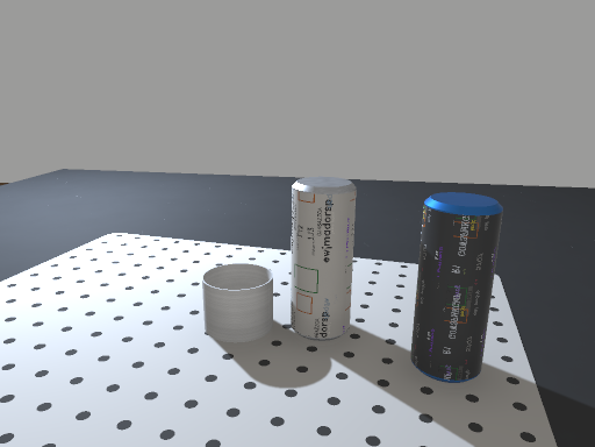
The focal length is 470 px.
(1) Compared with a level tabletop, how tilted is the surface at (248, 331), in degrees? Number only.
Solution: 89
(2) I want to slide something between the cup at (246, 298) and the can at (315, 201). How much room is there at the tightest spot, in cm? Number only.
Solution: 1.6
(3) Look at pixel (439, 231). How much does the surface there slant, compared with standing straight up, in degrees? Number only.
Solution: 0
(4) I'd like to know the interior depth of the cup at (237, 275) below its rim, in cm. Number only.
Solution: 4.4
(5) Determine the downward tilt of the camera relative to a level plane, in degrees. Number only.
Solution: 16
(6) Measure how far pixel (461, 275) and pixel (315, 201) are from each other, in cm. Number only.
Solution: 12.0
